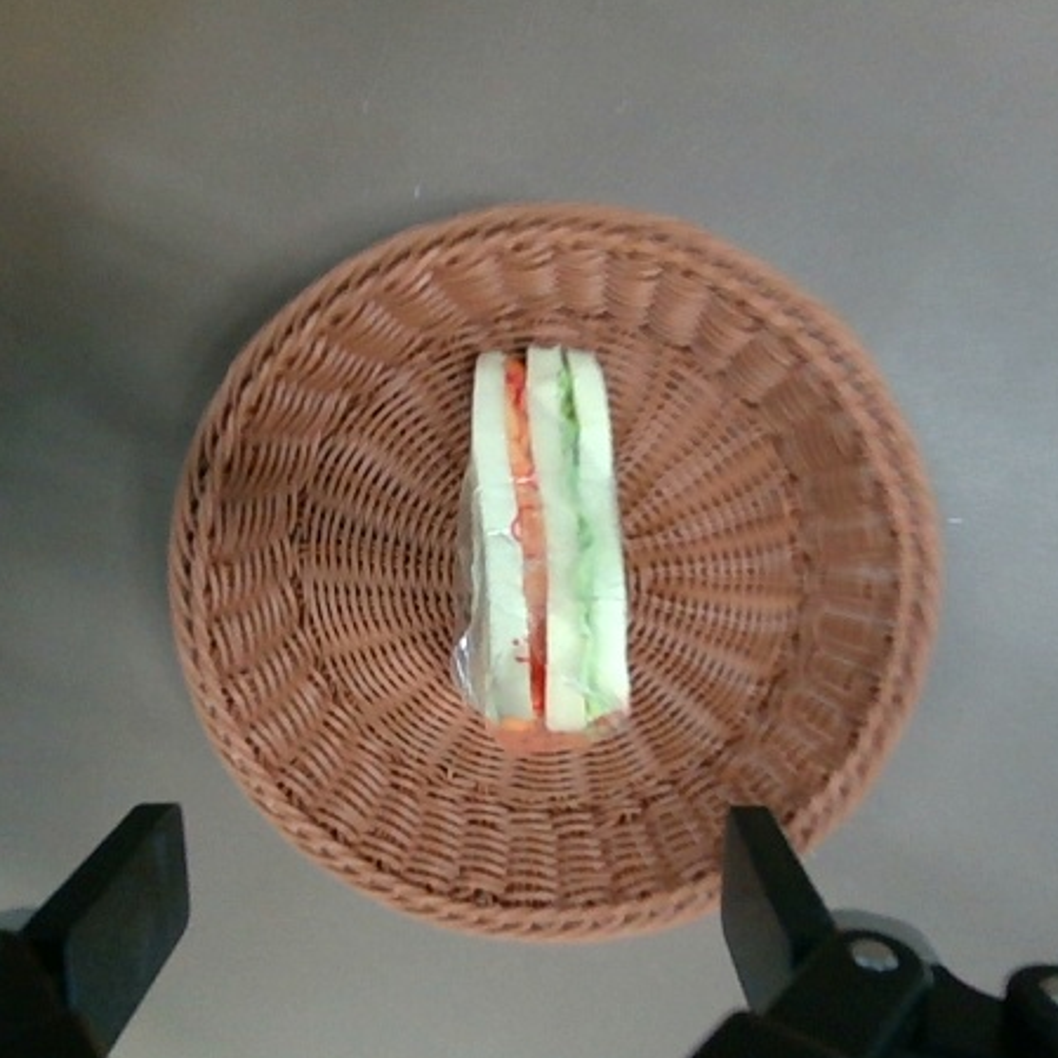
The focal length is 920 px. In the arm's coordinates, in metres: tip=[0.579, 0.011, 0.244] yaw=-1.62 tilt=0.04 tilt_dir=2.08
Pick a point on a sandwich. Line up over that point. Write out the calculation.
Sandwich: pixel (545, 540)
Spot straight below the gripper: (501, 613)
Offset right in the image ≈ 0.014 m
Offset up in the image ≈ 0.021 m
Image right, in the arm's axes = (cos(yaw), sin(yaw)) = (cos(-1.62), sin(-1.62)) = (-0.049, -0.999)
Image up, in the arm's axes = (-sin(yaw), cos(yaw)) = (0.999, -0.049)
Move = offset right * image right + offset up * image up = 0.014 * (-0.049, -0.999) + 0.021 * (0.999, -0.049) = (0.020, -0.015) m
Target = tip + move = (0.579, 0.011) + (0.020, -0.015) = (0.599, -0.004) m
Distance to move = sqrt(0.020^2 + (-0.015)^2) = 0.025 m
Lined up already (within 0.02 m)? 0.025 >= 0.02, so no
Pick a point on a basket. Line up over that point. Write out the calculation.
Basket: pixel (276, 658)
Spot straight below the gripper: (501, 613)
Offset right in the image ≈ -0.101 m
Offset up in the image ≈ -0.044 m
Image right, in the arm's axes = (cos(yaw), sin(yaw)) = (cos(-1.62), sin(-1.62)) = (-0.049, -0.999)
Image up, in the arm's axes = (-sin(yaw), cos(yaw)) = (0.999, -0.049)
Move = offset right * image right + offset up * image up = -0.101 * (-0.049, -0.999) + (-0.044) * (0.999, -0.049) = (-0.039, 0.103) m
Target = tip + move = (0.579, 0.011) + (-0.039, 0.103) = (0.540, 0.114) m
Distance to move = sqrt((-0.039)^2 + 0.103^2) = 0.110 m
Lined up already (within 0.02 m)? 0.110 >= 0.02, so no
